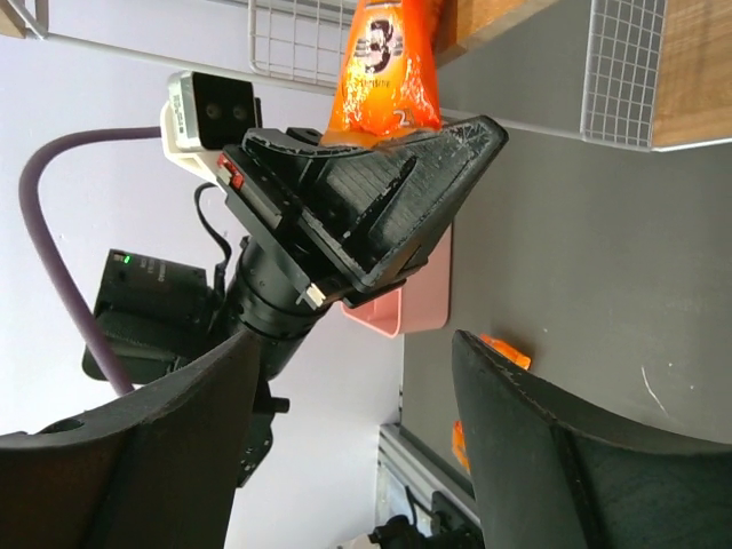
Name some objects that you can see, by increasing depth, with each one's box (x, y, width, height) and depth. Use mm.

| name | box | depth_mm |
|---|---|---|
| wooden board | [652, 0, 80, 148] | 314 |
| white wire basket | [581, 0, 85, 150] | 342 |

